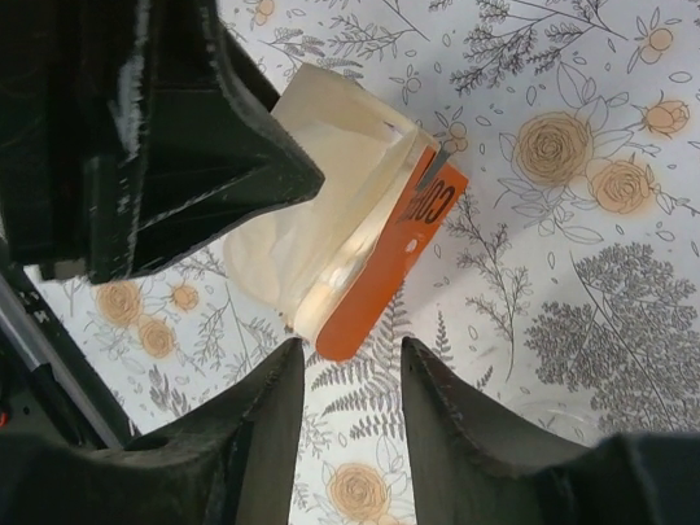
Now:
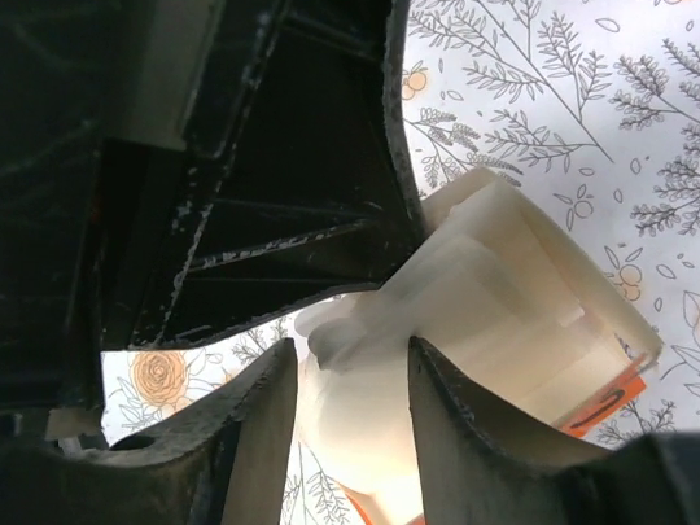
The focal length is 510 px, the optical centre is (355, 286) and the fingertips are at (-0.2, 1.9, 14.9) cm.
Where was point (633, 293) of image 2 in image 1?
[462, 144]
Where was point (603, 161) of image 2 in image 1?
[421, 41]
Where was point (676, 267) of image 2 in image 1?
[490, 116]
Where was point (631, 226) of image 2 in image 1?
[452, 90]
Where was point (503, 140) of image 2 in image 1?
[343, 42]
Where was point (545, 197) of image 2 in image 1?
[383, 82]
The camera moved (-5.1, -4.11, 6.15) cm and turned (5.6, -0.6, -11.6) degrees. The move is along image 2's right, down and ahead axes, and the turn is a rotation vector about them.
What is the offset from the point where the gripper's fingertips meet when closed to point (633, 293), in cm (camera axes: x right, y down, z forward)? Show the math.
In image 1: (462, 144)
Lens distortion: small
Without the rotation = (462, 144) rotated by (-5.6, 0.6, 11.6) degrees = (486, 220)
Shift in x = 486 - 633 = -147 px
Pixels from centre = 486 - 355 = 131 px
Depth = (focal length · move right - pixels from centre · move ahead) / shift = (510 · (-5.1) - 131 · 6.15) / (-147) = (-2601 - 805.65) / (-147) = -3406.65 / (-147) = 23.2 cm
Right of the camera ≈ 12.8 cm
Down from the camera ≈ 0.3 cm
Offset = (right, down, depth) - fingertips = (12.8, 0.3, 23.2) - (-0.2, 1.9, 14.9) = (13.0, -1.6, 8.3) cm
Between the fingers? no
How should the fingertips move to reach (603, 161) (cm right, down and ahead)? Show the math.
In image 1: (421, 41)
Lens distortion: small
Without the rotation = (421, 41) rotated by (-5.6, 0.6, 11.6) degrees = (465, 117)
Shift in x = 465 - 603 = -138 px
Pixels from centre = 465 - 355 = 110 px
Depth = (focal length · move right - pixels from centre · move ahead) / shift = (510 · (-5.1) - 110 · 6.15) / (-138) = (-2601 - 676.5) / (-138) = -3277.5 / (-138) = 23.8 cm
Right of the camera = (x - centre x) · depth / focal length = (603 - 355) · 23.8 / 510 = 11.6 cm
Down from the camera = (y - centre y) · depth / focal length = (161 - 286) · 23.8 / 510 = -5.8 cm
Offset = (right, down, depth) - fingertips = (11.6, -5.8, 23.8) - (-0.2, 1.9, 14.9) = (11.8, -7.7, 8.9) cm
Between the fingers? no
